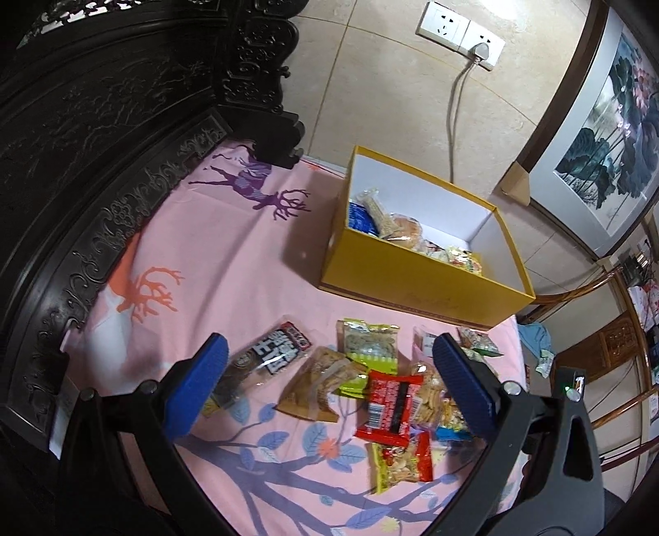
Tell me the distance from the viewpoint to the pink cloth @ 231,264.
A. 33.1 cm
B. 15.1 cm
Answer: A
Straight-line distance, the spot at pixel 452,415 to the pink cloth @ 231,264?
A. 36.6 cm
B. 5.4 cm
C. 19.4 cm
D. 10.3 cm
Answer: A
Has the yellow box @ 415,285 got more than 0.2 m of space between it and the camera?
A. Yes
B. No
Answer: A
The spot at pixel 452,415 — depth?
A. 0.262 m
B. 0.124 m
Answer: A
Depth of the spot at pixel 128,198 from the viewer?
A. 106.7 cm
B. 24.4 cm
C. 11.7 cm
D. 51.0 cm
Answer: B
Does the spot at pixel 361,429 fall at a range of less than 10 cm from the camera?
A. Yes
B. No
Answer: B
